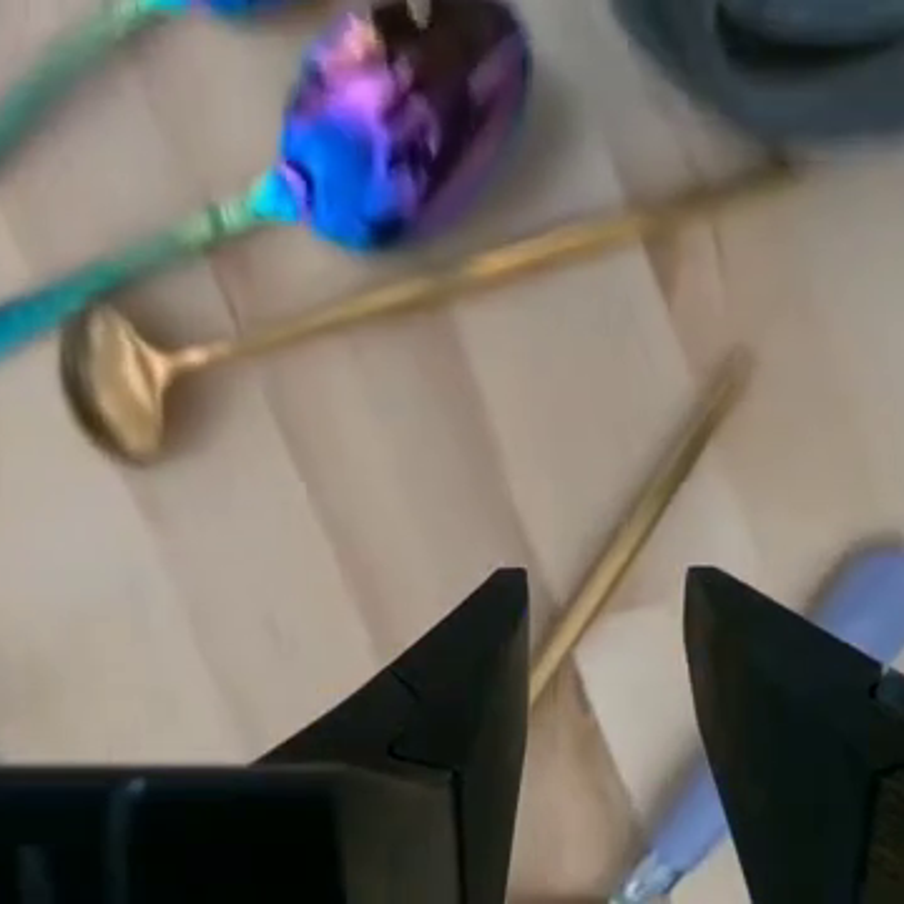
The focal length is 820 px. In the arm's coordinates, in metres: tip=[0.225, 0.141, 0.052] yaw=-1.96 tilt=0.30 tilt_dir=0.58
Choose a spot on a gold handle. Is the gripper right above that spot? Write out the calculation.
Gold handle: at (661, 490)
Going straight down, the gripper lands at: (665, 489)
Gap right in the image ≈ -0.001 m
Gap up in the image ≈ 0.000 m
Image right, in the arm's axes = (cos(yaw), sin(yaw)) = (cos(-1.96), sin(-1.96)) = (-0.379, -0.925)
Image up, in the arm's axes = (-sin(yaw), cos(yaw)) = (0.925, -0.379)
Move = gap right * image right + gap up * image up = -0.001 * (-0.379, -0.925) + 0.000 * (0.925, -0.379) = (0.000, 0.001) m
New position = tip + move = (0.225, 0.141) + (0.000, 0.001) = (0.225, 0.142) m
Distance to move = sqrt(0.000^2 + 0.001^2) = 0.001 m
Lined up (within 0.02 m)? 0.001 < 0.02, so yes
